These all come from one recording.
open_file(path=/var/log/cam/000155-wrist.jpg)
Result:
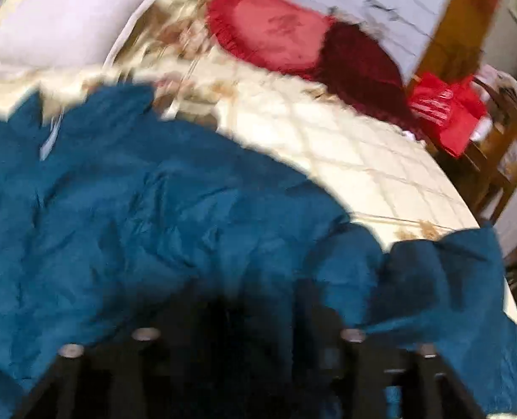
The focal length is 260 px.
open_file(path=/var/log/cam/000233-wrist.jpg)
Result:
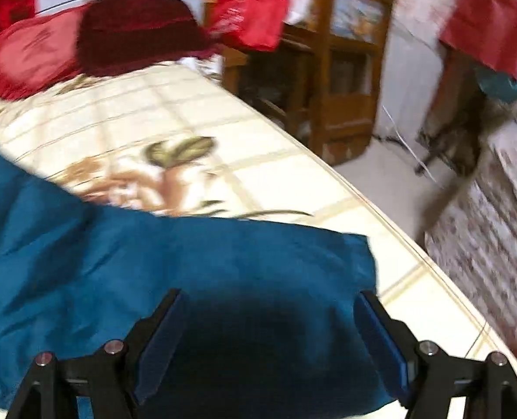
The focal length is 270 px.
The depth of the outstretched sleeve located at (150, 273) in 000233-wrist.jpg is 164 millimetres.
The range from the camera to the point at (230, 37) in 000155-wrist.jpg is 656 millimetres.
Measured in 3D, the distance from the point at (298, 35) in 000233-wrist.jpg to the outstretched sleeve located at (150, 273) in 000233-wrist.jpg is 874 millimetres.
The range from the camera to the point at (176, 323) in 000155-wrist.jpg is 78 millimetres.
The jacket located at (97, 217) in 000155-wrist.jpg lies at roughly 128 millimetres from the camera.
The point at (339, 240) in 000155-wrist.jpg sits 186 millimetres from the camera.
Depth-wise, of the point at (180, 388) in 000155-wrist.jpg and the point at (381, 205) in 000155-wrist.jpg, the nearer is the point at (180, 388) in 000155-wrist.jpg.
